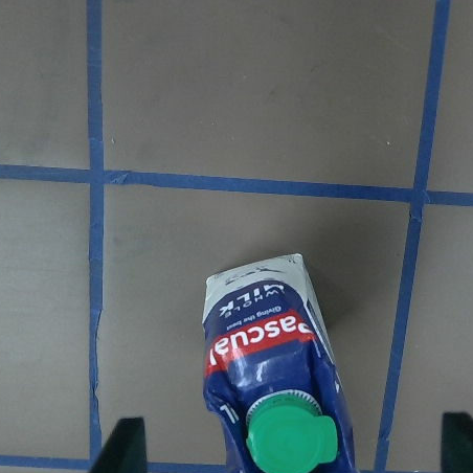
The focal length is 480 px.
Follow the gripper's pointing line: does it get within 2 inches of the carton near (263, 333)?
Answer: Yes
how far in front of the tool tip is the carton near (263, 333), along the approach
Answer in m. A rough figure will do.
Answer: 0.05 meters
